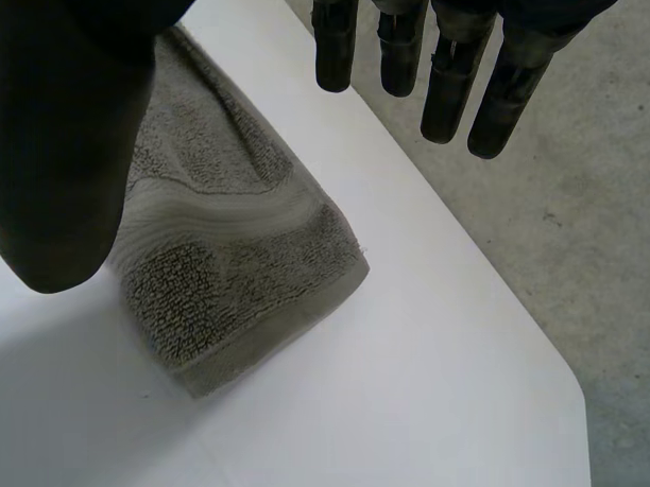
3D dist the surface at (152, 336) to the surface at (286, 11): 0.62 m
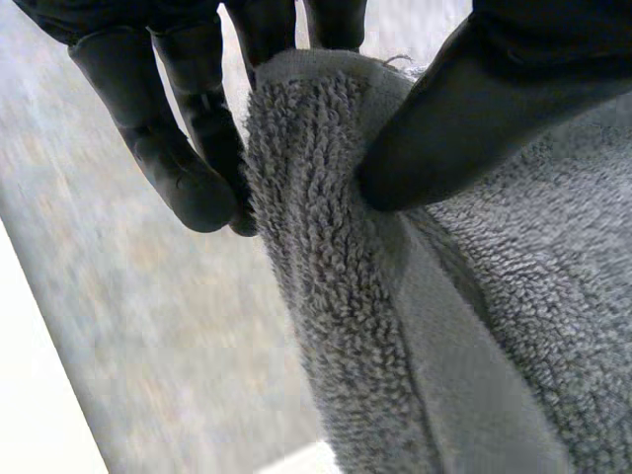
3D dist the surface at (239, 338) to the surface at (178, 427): 0.17 m
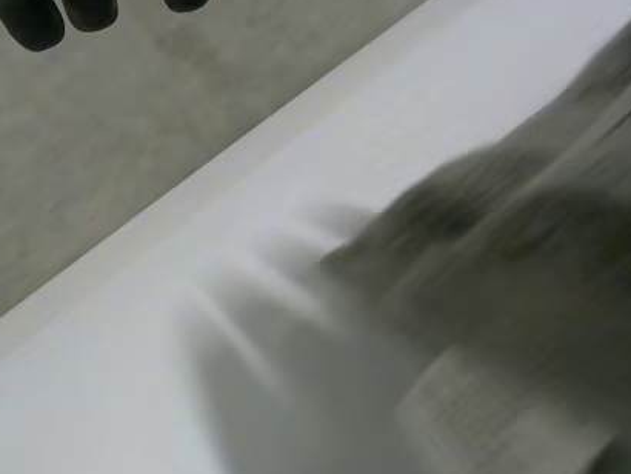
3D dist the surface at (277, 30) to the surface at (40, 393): 0.42 m
